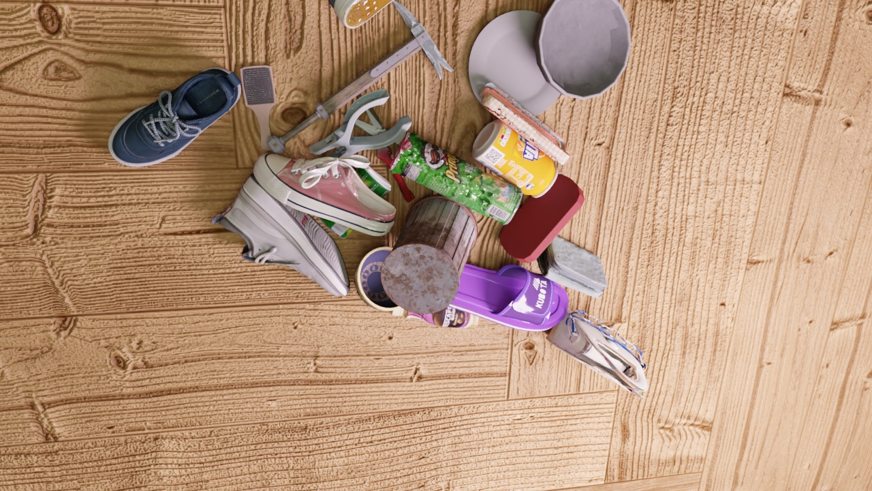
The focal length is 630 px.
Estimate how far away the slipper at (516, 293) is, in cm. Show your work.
Edge pixels: (460, 278), (565, 315)
Actual size across the view ≈ 20.4 cm
Apparent size = √((565 - 460)² + (315 - 278)²) = 111 px
Depth = focal length · actual size / apparent size = 630 · 20.4 / 111 = 115.8 cm
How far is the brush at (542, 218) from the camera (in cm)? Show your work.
Edge pixels: (573, 181), (510, 255)
Actual size across the view ≈ 17.7 cm
Apparent size = √((573 - 510)² + (255 - 181)²) = 97 px
Depth = focal length · actual size / apparent size = 630 · 17.7 / 97 = 115.0 cm
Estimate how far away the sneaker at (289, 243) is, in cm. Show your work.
Edge pixels: (229, 207), (349, 289)
Actual size across the view ≈ 24.7 cm
Apparent size = √((349 - 229)² + (289 - 207)²) = 145 px
Depth = focal length · actual size / apparent size = 630 · 24.7 / 145 = 107.3 cm
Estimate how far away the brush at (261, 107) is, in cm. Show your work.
Edge pixels: (254, 65), (268, 150)
Actual size across the view ≈ 13.8 cm
Apparent size = √((268 - 254)² + (150 - 65)²) = 86 px
Depth = focal length · actual size / apparent size = 630 · 13.8 / 86 = 101.1 cm
